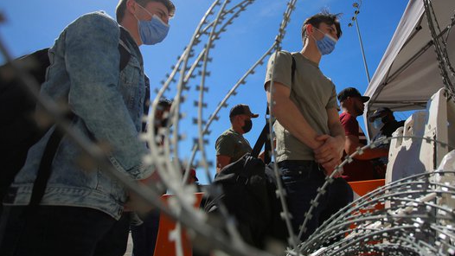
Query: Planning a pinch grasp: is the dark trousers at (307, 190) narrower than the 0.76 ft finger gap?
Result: no
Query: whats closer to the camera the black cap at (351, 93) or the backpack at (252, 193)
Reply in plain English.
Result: The backpack is nearer.
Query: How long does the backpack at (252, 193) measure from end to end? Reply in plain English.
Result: It measures roughly 3 ft.
